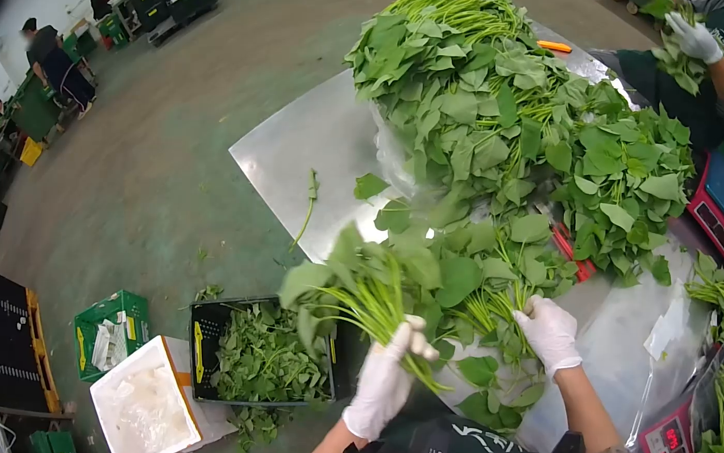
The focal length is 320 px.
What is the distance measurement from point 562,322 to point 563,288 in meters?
0.115

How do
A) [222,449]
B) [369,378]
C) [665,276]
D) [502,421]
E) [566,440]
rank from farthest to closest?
[222,449] → [665,276] → [502,421] → [369,378] → [566,440]

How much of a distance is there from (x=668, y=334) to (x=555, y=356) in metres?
0.353

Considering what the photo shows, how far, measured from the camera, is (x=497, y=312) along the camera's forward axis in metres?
0.472

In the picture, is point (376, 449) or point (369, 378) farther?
point (369, 378)

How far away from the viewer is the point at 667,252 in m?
0.458

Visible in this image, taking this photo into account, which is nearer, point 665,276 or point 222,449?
point 665,276

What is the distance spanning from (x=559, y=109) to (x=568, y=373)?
0.439 metres

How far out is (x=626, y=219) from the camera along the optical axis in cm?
35.4

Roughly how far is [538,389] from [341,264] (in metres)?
0.379

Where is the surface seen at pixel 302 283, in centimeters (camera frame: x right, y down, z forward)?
(-8.0, 7.5, 41.8)

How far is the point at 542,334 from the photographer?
37.3cm

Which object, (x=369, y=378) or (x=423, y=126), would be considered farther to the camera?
(x=423, y=126)

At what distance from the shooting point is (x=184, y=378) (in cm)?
95.1

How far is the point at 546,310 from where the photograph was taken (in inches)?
15.17

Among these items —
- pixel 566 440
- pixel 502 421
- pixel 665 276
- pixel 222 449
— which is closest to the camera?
pixel 566 440

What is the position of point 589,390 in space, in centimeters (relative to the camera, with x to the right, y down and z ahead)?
(29.2, 21.7, 29.7)

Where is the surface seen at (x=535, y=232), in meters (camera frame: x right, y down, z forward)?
(0.302, 0.007, 0.497)

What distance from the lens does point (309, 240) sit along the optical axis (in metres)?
0.590

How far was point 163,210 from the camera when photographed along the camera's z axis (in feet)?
5.253

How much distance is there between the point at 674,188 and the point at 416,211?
46.8cm

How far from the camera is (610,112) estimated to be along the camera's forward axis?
59.0 cm

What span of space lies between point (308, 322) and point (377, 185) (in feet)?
1.023
